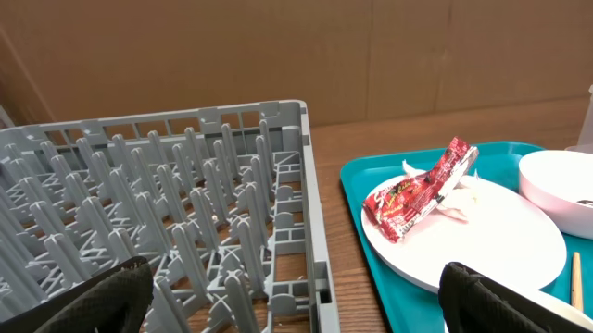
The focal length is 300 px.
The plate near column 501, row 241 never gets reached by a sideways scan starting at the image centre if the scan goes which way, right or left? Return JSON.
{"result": "left"}

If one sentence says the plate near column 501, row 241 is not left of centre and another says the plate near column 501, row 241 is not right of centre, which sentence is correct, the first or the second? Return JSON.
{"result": "the first"}

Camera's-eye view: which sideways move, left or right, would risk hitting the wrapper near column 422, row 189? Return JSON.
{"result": "right"}

